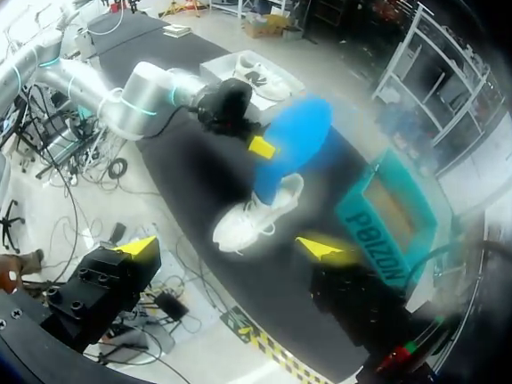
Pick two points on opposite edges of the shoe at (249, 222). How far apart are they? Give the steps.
Physical span ≈ 26.6 cm
Edge pixels: (218, 245), (303, 184)
Apparent span = √((303 − 218)² + (245 − 184)²) = 105 px
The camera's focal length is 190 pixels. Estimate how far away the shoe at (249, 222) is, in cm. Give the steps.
Depth = focal length × physical span / apparent span = 190 × 26.6 / 105 = 48.1 cm
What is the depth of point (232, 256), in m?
0.48
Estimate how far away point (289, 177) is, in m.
0.48
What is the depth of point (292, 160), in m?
0.28
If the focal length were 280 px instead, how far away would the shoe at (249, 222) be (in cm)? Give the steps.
Depth = focal length × physical span / apparent span = 280 × 26.6 / 105 = 70.9 cm
